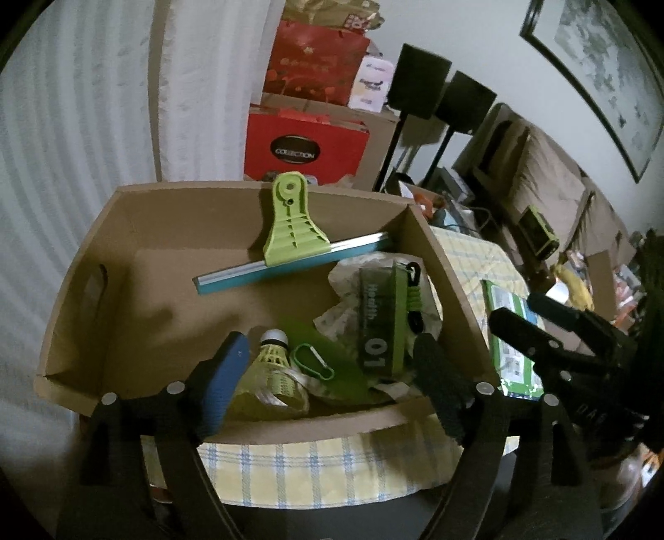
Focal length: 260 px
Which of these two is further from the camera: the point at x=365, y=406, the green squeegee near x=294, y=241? The more distant is the green squeegee near x=294, y=241.
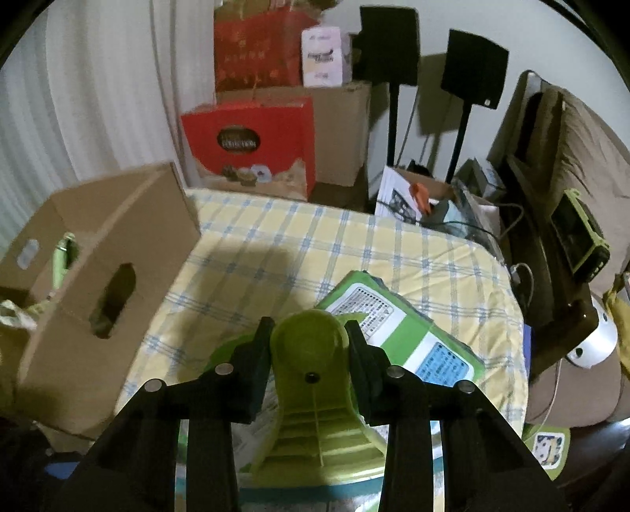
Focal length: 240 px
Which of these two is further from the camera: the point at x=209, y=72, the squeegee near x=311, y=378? The more distant is the point at x=209, y=72.
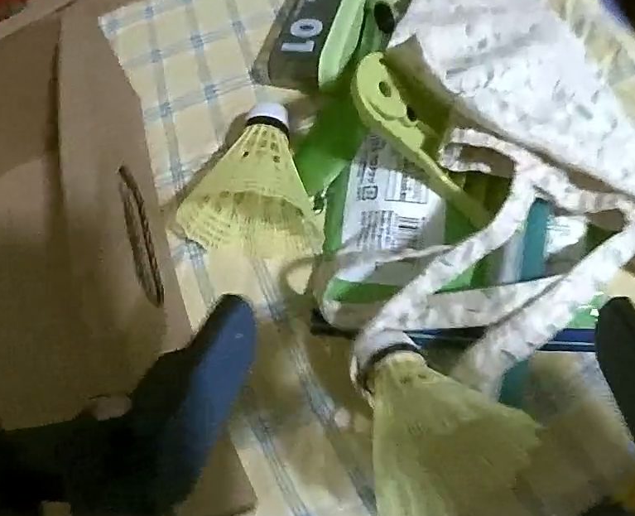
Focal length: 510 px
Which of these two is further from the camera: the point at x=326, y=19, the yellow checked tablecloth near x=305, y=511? The more distant is the point at x=326, y=19.
